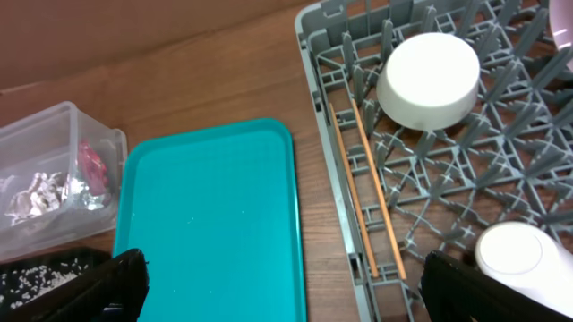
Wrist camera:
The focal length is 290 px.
Of the chopsticks located at x=377, y=186 and the small white cup located at x=513, y=259, the fingers are closer to the small white cup.
